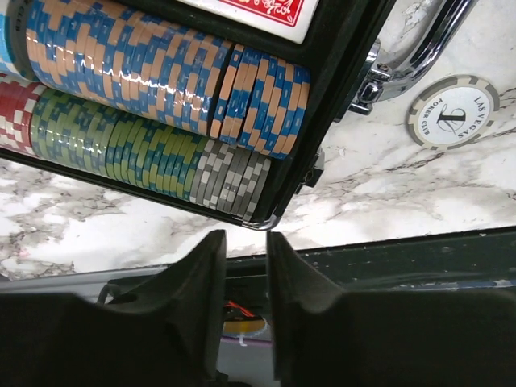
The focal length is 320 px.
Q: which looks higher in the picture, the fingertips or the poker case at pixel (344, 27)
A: The poker case at pixel (344, 27)
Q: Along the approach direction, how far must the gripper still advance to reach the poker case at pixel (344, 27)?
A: 20 mm
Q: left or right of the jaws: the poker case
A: Right
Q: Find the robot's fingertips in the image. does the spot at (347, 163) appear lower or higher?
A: Higher
